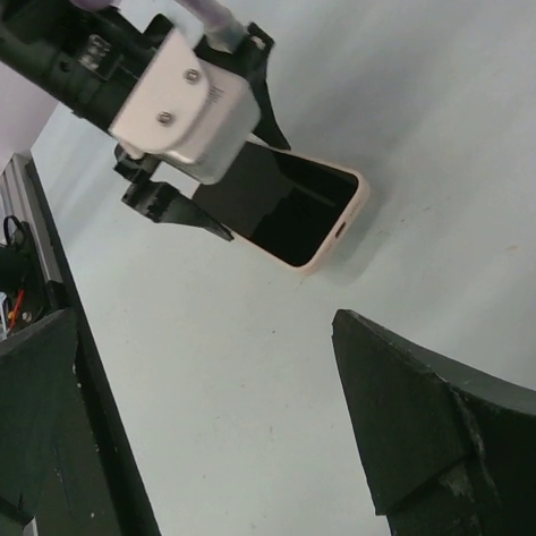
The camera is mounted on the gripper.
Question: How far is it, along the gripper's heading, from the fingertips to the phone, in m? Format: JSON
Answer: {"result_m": 0.15}

